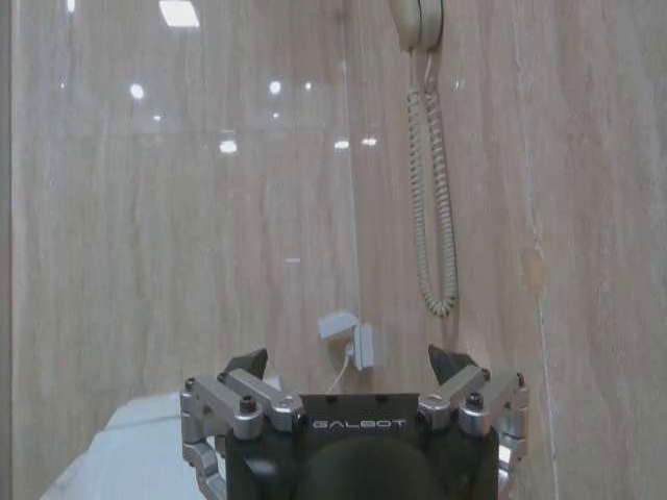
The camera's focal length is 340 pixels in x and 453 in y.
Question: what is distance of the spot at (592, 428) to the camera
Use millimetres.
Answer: About 255 mm.

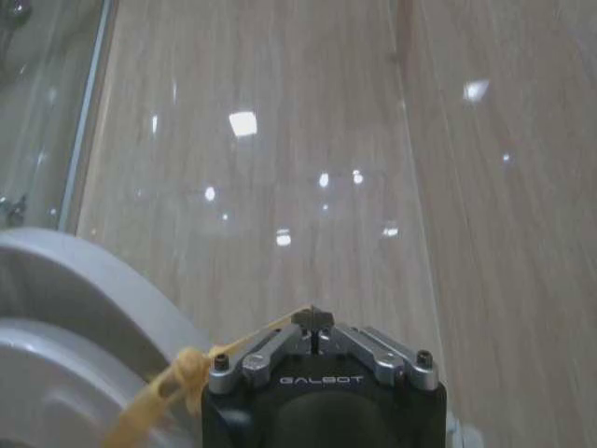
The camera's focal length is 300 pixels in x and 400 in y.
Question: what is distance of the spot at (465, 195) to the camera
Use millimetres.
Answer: About 549 mm.

